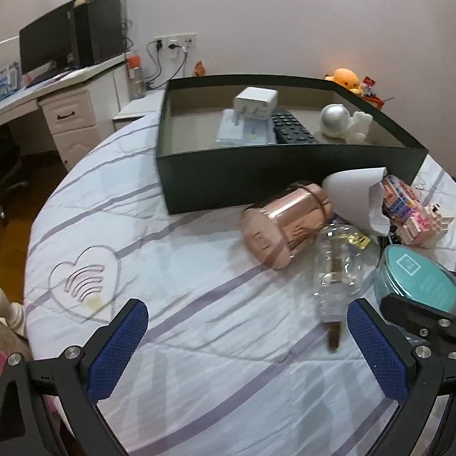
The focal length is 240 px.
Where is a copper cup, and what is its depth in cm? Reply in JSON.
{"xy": [278, 226], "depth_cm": 13.9}
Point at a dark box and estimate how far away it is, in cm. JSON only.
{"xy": [199, 175], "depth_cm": 17.2}
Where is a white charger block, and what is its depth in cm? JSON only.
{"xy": [256, 102], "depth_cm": 23.2}
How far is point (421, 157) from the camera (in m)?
0.208
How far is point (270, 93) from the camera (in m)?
0.248
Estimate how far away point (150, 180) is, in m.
0.220
